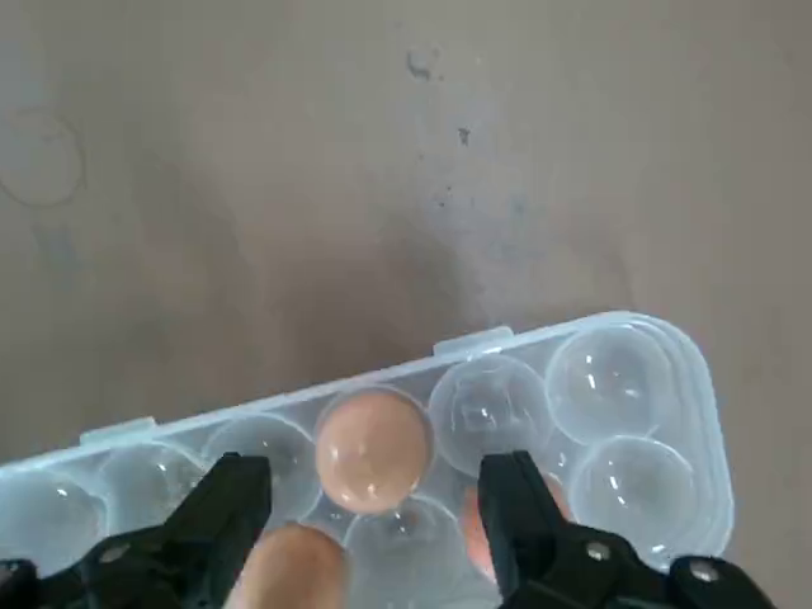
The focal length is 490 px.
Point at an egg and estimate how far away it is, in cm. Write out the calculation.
Position in the image: (373, 440)
Opposite edges: (373, 390), (373, 511)
Apparent span = 511 - 390 = 121 px
Real span ≈ 4.4 cm
Depth = focal length · real span / apparent span = 490 · 4.4 / 121 = 17.8 cm
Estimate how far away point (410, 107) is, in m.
0.210
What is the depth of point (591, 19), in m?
0.205
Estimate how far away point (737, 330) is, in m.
0.217
